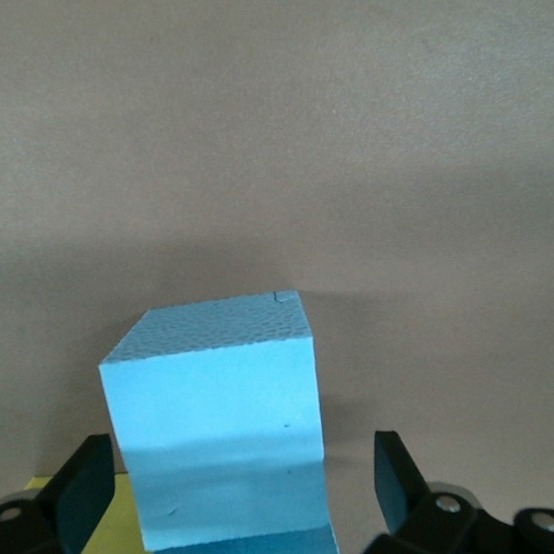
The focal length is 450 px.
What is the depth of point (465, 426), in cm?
19.3
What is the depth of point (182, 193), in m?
0.168
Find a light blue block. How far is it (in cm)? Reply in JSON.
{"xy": [216, 423], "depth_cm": 12.3}
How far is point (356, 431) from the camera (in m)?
0.192
